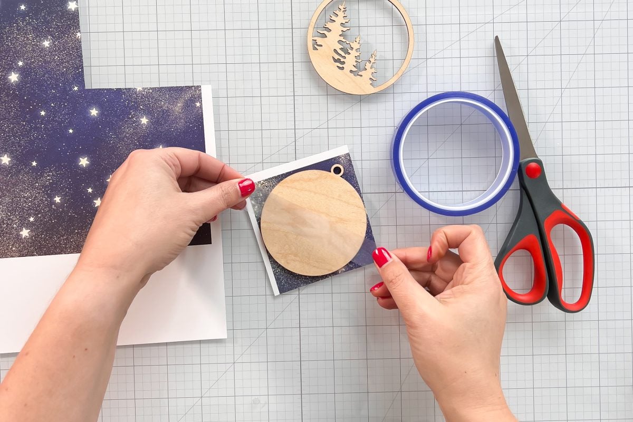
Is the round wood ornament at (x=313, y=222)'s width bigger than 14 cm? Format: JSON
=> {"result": false}
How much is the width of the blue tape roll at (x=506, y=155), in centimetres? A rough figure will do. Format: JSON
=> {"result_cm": 9}
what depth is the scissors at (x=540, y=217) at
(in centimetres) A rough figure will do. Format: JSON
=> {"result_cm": 39}
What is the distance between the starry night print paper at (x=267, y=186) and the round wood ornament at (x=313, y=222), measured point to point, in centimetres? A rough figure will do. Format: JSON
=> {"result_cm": 4}
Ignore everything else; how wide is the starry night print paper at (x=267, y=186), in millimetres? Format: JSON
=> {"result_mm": 93}
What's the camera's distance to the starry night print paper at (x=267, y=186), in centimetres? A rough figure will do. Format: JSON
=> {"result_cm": 40}
